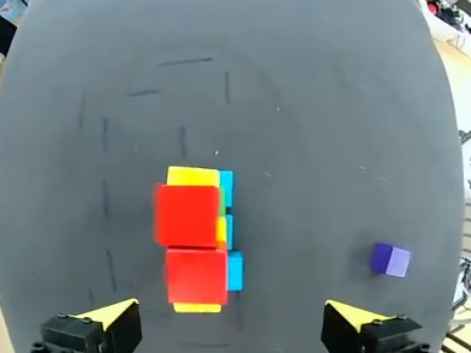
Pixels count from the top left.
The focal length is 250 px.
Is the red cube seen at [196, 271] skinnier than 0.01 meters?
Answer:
no
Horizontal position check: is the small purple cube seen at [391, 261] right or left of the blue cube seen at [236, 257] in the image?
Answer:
right
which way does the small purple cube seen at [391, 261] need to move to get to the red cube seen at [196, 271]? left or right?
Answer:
left
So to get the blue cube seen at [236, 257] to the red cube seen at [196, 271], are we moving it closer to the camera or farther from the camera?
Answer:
closer
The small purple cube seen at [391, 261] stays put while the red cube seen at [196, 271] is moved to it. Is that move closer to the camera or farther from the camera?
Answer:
farther
